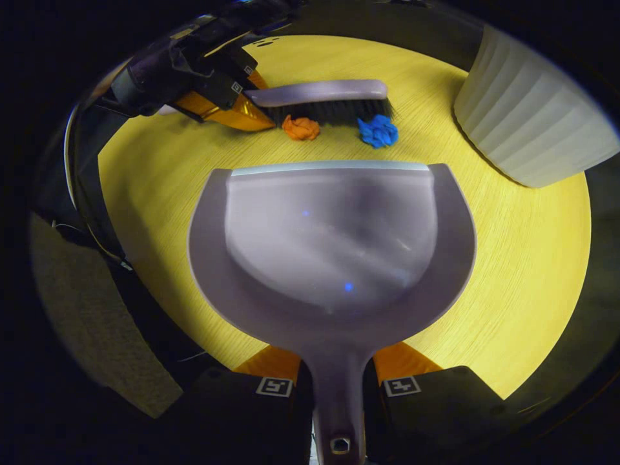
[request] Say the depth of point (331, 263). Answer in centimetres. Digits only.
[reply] 16
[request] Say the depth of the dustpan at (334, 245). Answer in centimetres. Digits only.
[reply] 17
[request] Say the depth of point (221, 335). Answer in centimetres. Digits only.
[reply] 18
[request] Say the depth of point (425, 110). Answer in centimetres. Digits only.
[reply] 19
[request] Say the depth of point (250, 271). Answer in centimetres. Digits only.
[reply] 16
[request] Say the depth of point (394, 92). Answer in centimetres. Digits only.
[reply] 20
